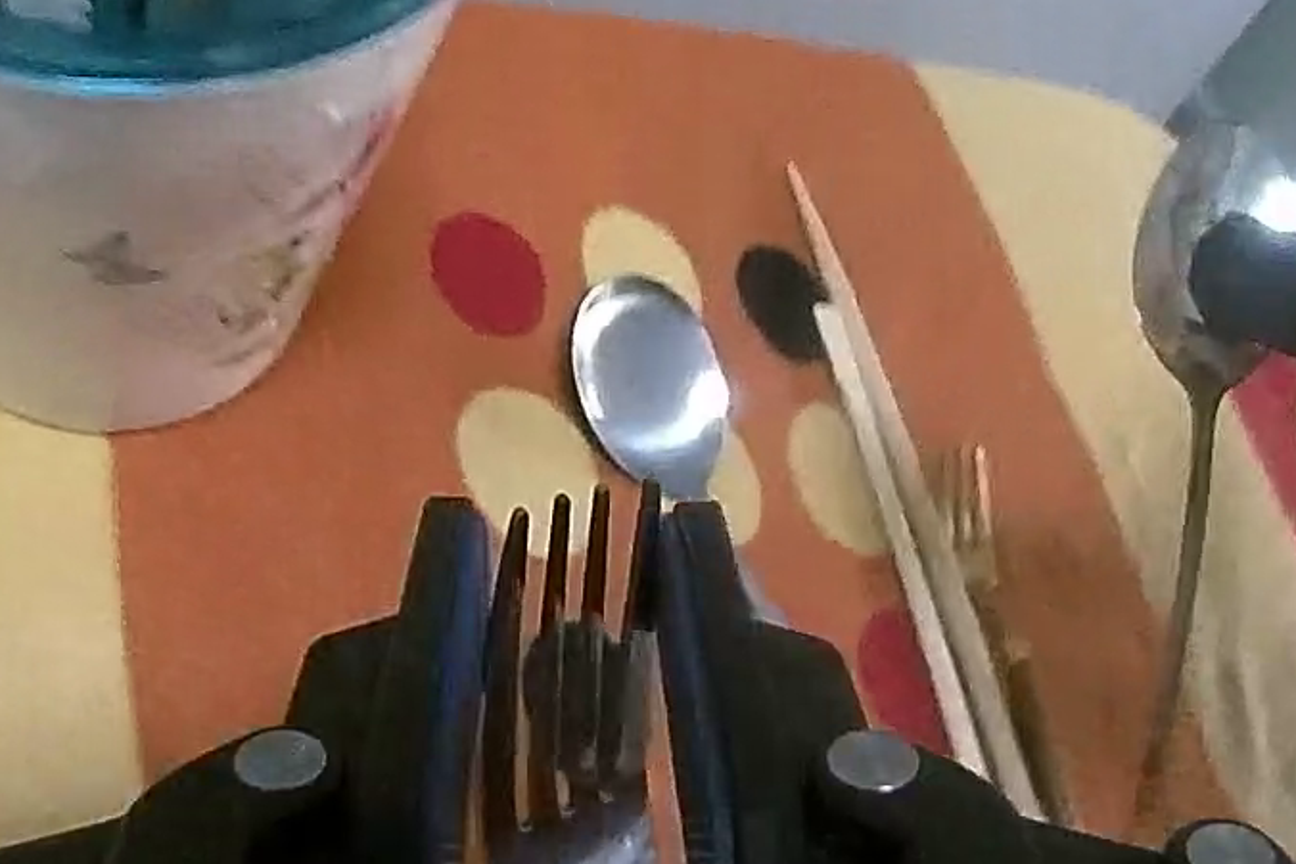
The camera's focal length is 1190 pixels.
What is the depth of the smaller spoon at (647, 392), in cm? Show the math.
True size ≈ 3.5 cm
Endpoints: (575, 417), (721, 368)
Size in the image = √((721 - 575)² + (417 - 368)²) = 154 px
Distance from the camera = focal length · true size / size in the image = 1190 · 3.5 / 154 = 27.0 cm
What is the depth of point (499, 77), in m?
0.328
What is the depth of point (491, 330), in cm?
27.3
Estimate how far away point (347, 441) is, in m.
0.243
